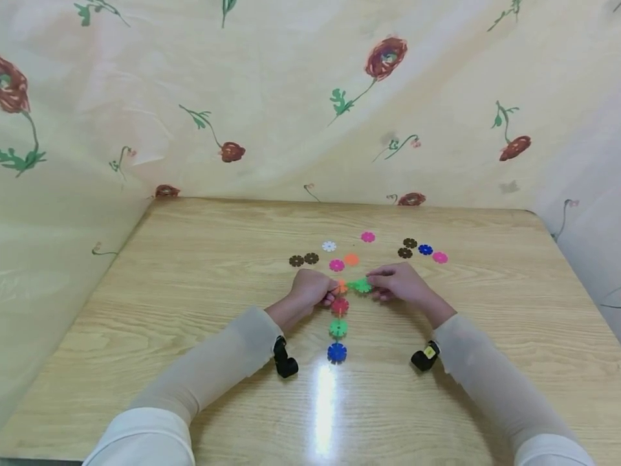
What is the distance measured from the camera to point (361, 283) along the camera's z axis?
1.950 ft

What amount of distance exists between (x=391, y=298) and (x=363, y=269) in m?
0.10

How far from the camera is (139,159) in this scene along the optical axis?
0.67 m

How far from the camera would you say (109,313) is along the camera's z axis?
59.3cm

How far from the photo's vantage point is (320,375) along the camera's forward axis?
1.664 ft

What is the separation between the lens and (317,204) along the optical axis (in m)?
0.80

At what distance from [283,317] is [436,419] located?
29.0cm

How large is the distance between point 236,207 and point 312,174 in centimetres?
22.5

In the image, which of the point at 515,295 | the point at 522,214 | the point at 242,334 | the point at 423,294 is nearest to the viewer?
the point at 242,334

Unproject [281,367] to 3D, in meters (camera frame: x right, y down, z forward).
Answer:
(-0.044, 0.233, 0.481)

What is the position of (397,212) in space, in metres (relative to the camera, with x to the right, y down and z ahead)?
(0.223, -0.058, 0.772)

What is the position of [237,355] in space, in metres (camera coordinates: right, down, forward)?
(-0.104, 0.194, 0.443)

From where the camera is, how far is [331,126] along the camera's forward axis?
60.8 cm

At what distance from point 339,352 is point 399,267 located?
19.9cm

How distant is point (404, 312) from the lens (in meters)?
0.58

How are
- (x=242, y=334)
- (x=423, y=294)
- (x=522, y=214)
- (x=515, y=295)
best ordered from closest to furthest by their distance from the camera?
(x=242, y=334)
(x=423, y=294)
(x=515, y=295)
(x=522, y=214)

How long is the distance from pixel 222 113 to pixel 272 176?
191 millimetres

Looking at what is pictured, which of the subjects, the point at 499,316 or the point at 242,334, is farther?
the point at 499,316

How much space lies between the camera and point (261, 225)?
0.75m

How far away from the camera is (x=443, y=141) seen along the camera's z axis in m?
0.62

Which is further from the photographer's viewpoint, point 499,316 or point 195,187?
point 195,187

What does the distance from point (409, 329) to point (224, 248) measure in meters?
0.44

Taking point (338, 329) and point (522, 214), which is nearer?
point (338, 329)
